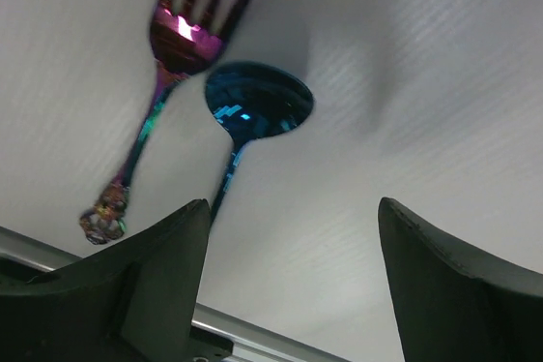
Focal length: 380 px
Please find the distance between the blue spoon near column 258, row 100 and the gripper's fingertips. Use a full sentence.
The distance from the fingertips to the blue spoon near column 258, row 100 is 0.044 m.

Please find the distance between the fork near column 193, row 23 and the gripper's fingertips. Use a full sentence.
The distance from the fingertips to the fork near column 193, row 23 is 0.077 m.

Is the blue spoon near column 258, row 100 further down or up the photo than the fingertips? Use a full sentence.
The blue spoon near column 258, row 100 is further up in the photo.

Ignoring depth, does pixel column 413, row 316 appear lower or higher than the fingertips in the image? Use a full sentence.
In the image, pixel column 413, row 316 appears lower than the fingertips.

